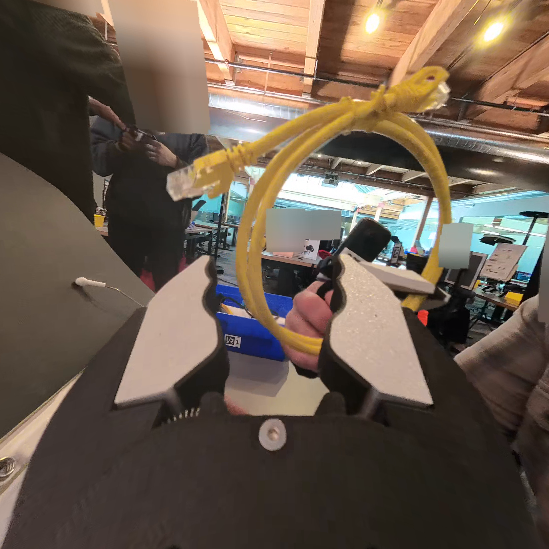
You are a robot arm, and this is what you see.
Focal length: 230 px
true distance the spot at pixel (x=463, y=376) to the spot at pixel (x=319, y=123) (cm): 11
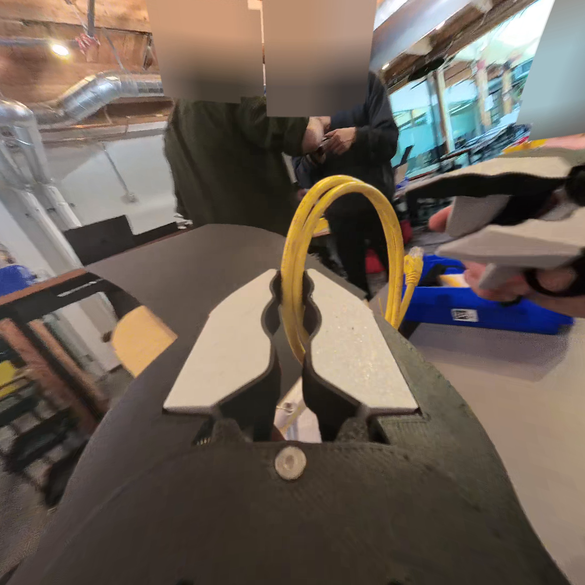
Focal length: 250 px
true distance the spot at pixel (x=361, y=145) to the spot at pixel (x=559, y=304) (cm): 125
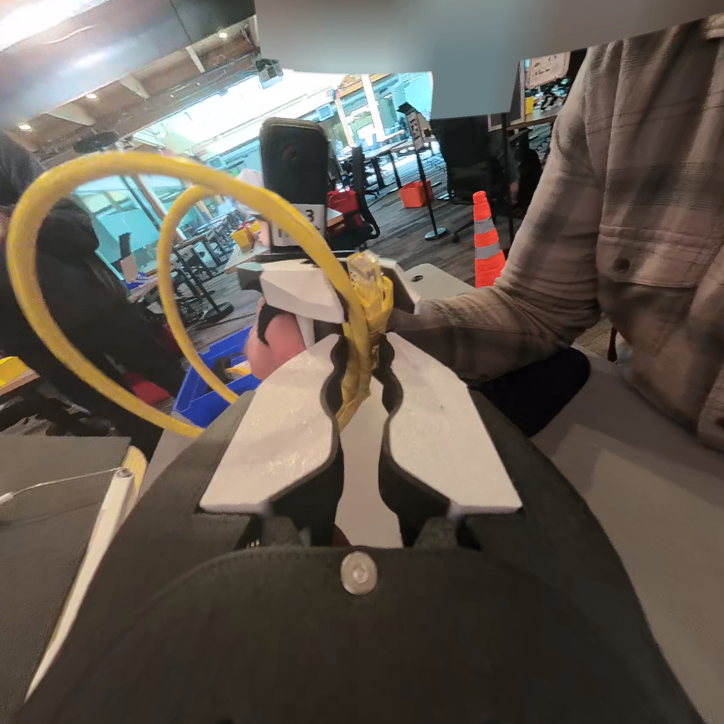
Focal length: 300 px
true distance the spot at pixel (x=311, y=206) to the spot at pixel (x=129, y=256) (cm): 380
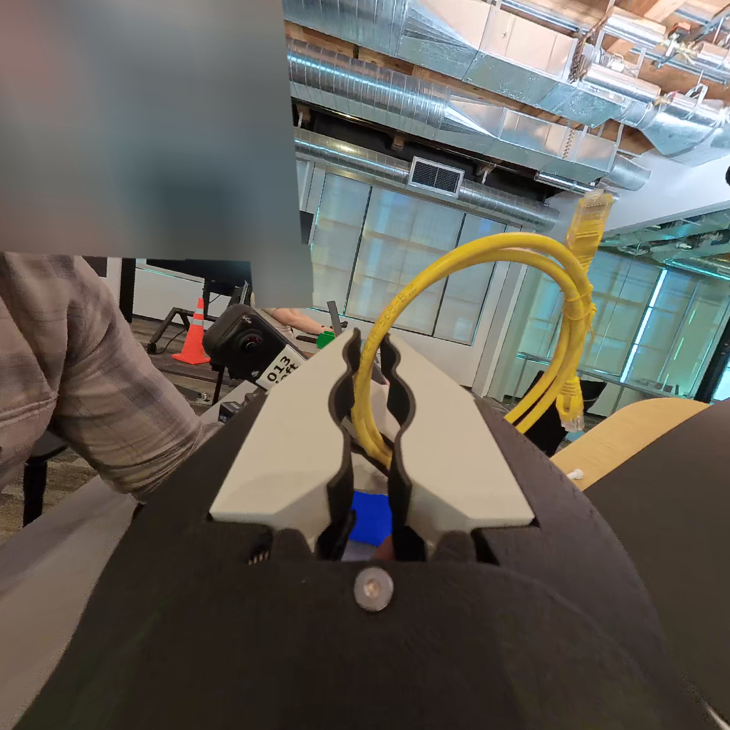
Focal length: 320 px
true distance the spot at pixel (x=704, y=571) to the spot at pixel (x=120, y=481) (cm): 56
